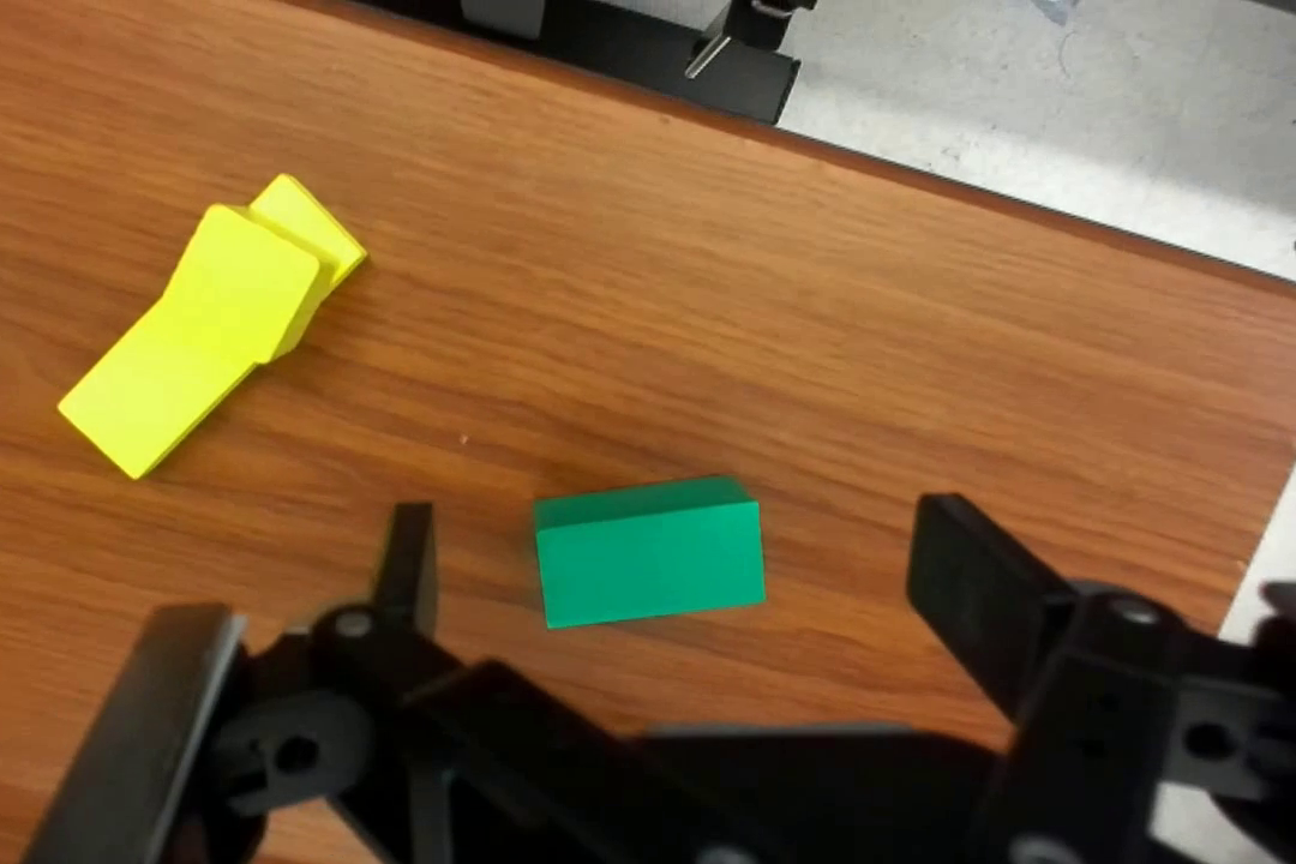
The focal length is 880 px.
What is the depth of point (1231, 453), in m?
0.257
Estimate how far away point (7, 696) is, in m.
0.269
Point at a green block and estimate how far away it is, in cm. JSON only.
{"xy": [648, 547], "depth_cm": 22.2}
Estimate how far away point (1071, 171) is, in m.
0.950
